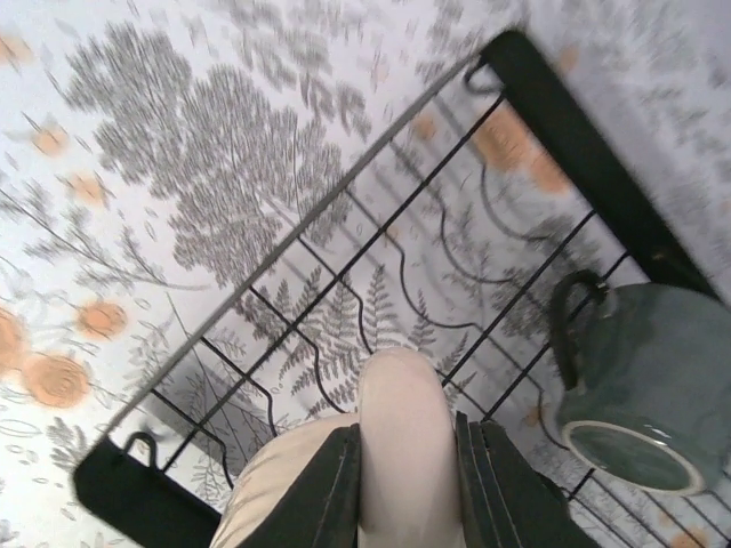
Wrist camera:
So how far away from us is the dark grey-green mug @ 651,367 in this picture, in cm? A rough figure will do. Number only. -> 24
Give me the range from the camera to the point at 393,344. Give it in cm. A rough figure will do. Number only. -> 30
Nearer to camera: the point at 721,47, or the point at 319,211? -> point at 319,211
